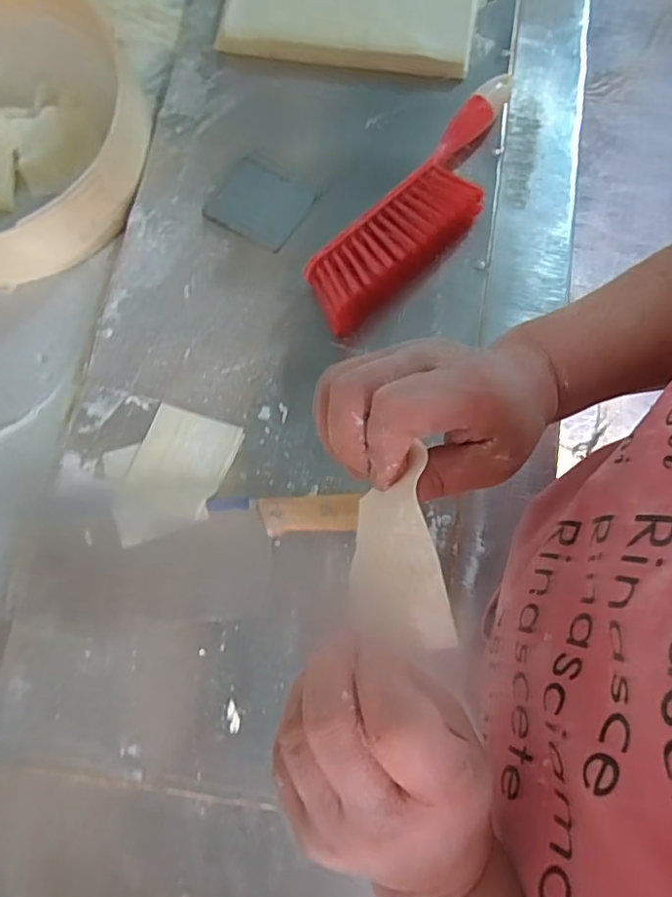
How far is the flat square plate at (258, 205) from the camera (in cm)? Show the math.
Edges: (220, 183), (301, 222)
True size parallel to the image plane ≈ 8.8 cm
Apparent size = sqrt((301 - 220)^2 + (222 - 183)^2) = 90 px
Focal length ≈ 560 px
Distance from the camera = focal length * true size / apparent size = 560 * 8.8 / 90 = 54.8 cm
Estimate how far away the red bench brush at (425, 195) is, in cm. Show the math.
Edges: (511, 90), (312, 294)
True size parallel to the image plane ≈ 26.9 cm
Apparent size = sqrt((511 - 312)^2 + (294 - 90)^2) = 285 px
Distance from the camera = focal length * true size / apparent size = 560 * 26.9 / 285 = 52.9 cm
